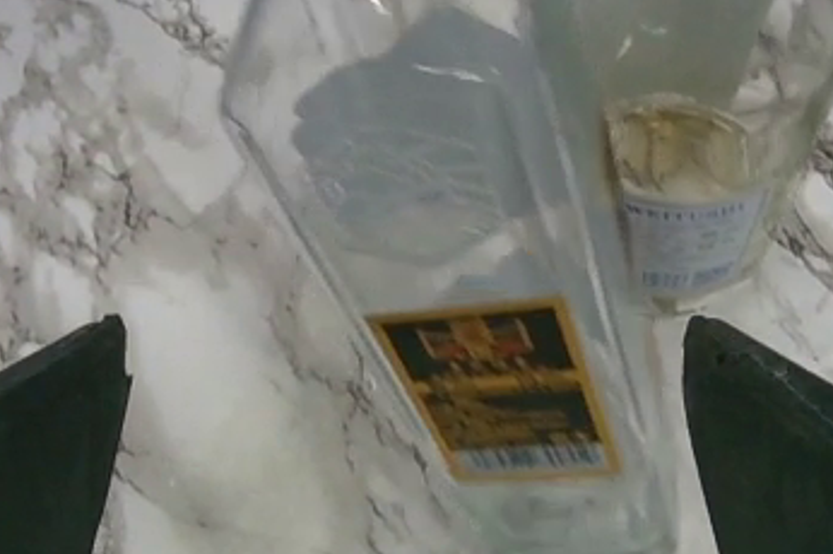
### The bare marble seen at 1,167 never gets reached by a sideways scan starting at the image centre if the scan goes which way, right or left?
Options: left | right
right

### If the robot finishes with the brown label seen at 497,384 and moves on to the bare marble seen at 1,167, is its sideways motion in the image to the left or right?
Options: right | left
left

